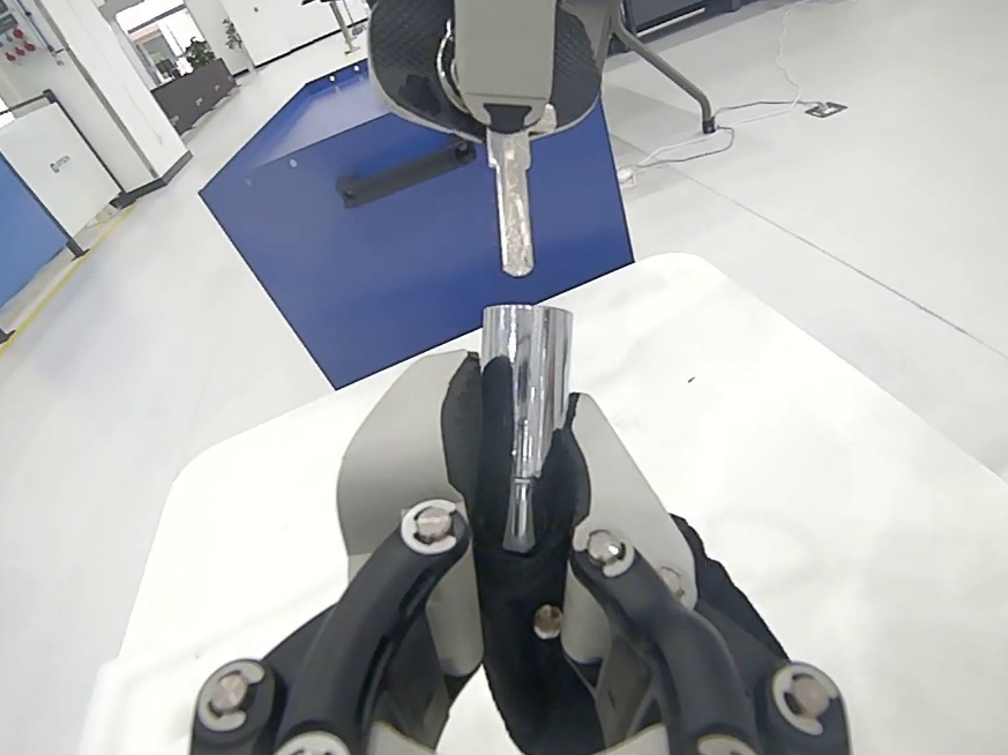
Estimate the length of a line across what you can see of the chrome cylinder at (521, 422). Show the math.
Real span ≈ 4.9 cm
Opposite edges: (514, 551), (528, 305)
Apparent span = √((528 - 514)² + (551 - 305)²) = 246 px
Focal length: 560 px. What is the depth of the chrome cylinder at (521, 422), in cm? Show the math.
Depth = focal length × real span / apparent span = 560 × 4.9 / 246 = 11.2 cm
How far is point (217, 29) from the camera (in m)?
5.905
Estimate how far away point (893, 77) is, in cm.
230.0
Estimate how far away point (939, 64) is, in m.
2.265
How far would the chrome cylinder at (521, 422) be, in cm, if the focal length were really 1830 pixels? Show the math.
Depth = focal length × real span / apparent span = 1830 × 4.9 / 246 = 36.5 cm
